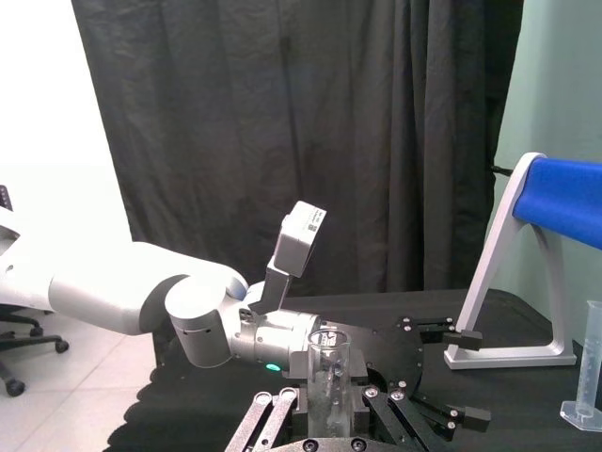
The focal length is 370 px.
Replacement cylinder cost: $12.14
please estimate depth for the spot at pixel <249, 271>
I need it in cm. Format: JSON
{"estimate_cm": 125.6}
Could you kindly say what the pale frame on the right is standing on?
A table covered in black cloth
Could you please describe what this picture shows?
A white robot arm with a second gripper reaches across a table covered in black cloth, with a clear cylindrical vessel at the camera's gripper, a blue item on a pale frame to the right and a dark curtain behind.
How far away from the viewer does the spot at pixel <57, 412> sit (cm)? Format: JSON
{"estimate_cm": 146.1}
Is it the test tube located at <328, 374> or the spot at pixel <355, 169> that's farther from the camera? Format: JSON
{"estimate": "spot at pixel <355, 169>"}
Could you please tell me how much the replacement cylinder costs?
The replacement cylinder costs $12.14.
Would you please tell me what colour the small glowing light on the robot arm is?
The small light is green.
